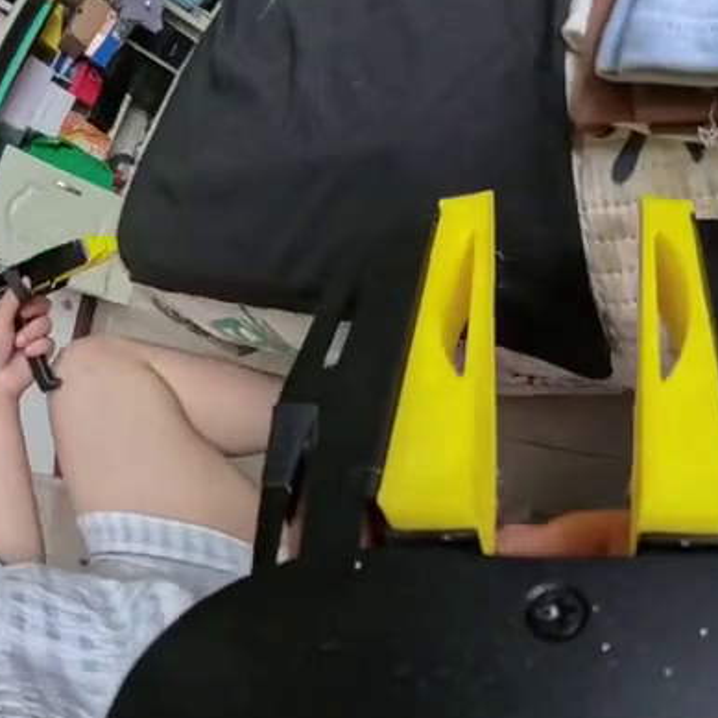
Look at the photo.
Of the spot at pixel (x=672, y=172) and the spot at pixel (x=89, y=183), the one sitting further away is the spot at pixel (x=89, y=183).
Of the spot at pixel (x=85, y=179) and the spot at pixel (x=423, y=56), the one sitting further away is the spot at pixel (x=85, y=179).
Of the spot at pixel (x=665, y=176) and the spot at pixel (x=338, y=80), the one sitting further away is the spot at pixel (x=338, y=80).
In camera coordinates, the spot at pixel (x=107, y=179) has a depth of 252 centimeters.
